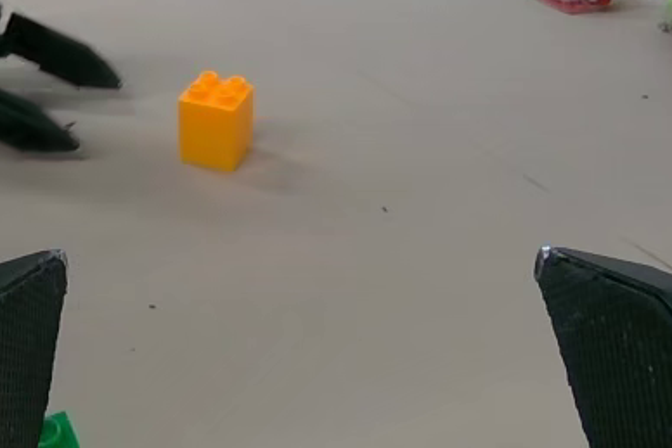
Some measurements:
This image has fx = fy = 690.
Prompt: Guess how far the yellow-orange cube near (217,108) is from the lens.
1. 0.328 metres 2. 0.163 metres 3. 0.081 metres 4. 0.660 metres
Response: 1

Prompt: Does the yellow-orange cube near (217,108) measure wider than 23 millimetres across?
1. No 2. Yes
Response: 2

